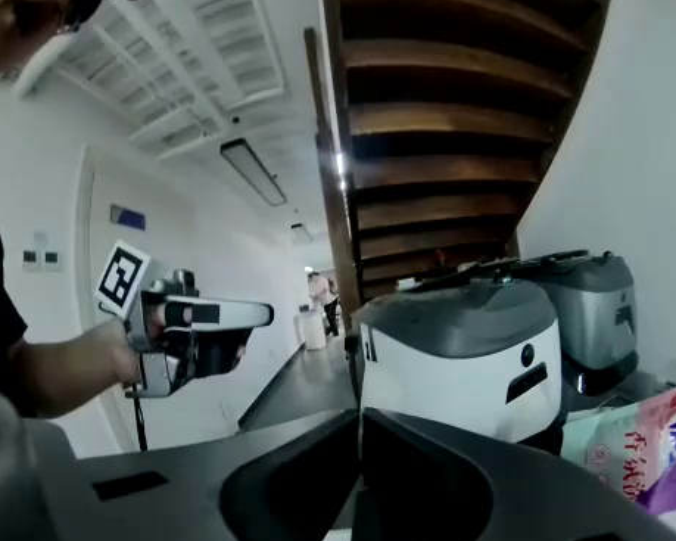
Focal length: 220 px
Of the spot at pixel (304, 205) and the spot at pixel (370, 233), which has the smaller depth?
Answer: the spot at pixel (370, 233)
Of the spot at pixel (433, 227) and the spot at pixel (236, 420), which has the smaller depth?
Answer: the spot at pixel (433, 227)
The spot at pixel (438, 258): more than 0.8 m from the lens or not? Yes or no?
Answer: yes
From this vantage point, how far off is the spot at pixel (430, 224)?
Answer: 1.45 m
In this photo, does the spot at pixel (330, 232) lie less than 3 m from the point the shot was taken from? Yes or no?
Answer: yes
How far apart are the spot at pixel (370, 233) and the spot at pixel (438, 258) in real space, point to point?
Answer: 0.50 m
